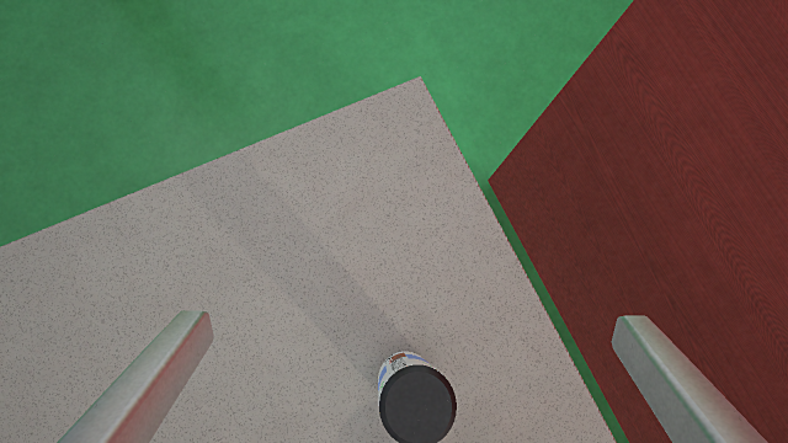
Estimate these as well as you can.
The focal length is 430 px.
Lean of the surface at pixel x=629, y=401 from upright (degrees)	0
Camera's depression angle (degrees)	77
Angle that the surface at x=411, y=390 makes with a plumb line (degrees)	90
